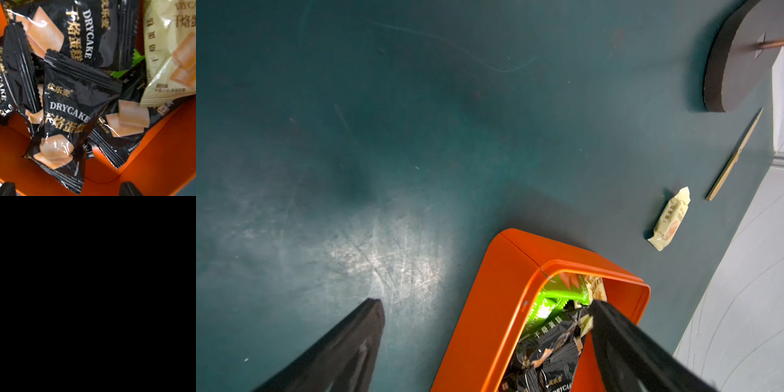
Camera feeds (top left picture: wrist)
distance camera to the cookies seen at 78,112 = 4 inches
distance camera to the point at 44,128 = 5 inches
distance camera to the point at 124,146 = 6 inches
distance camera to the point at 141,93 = 6 inches
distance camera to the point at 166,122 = 7 inches
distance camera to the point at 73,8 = 4 inches
